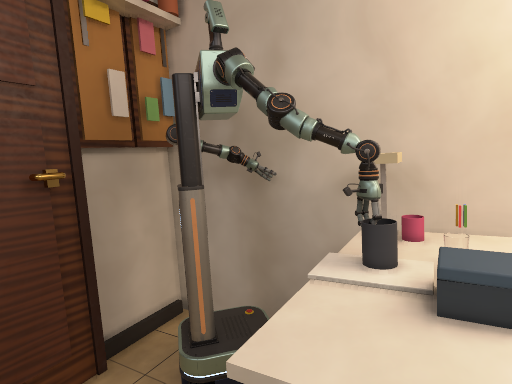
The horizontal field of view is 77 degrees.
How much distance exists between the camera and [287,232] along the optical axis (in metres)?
1.860

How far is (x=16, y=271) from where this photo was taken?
53.57 inches

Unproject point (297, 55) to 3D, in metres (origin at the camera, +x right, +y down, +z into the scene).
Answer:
(0.218, -0.716, 1.697)

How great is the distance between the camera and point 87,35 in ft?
5.466

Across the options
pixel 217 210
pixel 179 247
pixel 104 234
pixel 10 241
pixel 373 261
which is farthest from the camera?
pixel 179 247

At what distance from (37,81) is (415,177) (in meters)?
1.762

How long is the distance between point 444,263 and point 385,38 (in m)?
1.177

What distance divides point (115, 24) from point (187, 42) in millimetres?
426

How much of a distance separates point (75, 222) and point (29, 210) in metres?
0.225

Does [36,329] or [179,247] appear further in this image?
[179,247]

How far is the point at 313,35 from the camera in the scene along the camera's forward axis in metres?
1.642

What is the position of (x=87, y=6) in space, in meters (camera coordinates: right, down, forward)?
(-0.857, -0.943, 1.645)

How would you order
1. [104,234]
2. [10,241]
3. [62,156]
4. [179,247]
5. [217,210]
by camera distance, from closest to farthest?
[10,241]
[62,156]
[104,234]
[217,210]
[179,247]

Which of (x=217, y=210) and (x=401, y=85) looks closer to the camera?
(x=401, y=85)

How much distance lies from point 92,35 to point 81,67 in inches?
7.74

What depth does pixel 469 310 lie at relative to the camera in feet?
2.146

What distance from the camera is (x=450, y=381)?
0.496m

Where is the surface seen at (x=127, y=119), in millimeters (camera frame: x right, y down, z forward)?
(-749, -423, 1886)

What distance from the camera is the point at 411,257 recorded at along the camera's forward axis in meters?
1.059

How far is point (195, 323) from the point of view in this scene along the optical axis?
1447mm

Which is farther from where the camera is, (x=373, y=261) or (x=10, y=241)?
(x=10, y=241)

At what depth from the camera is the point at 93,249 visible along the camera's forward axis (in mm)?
1793

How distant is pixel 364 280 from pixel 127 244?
5.108 feet
